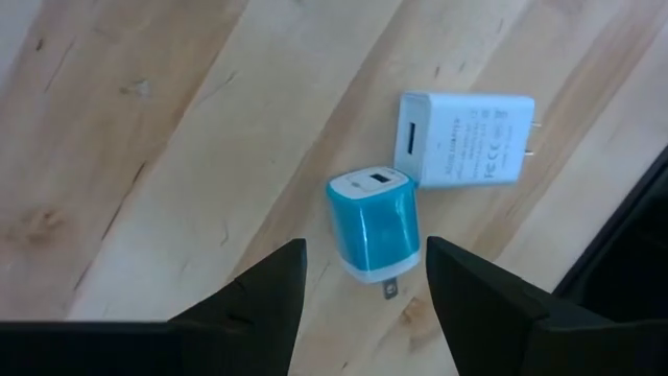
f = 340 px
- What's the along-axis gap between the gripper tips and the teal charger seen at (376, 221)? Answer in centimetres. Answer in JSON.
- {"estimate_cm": 0.8}
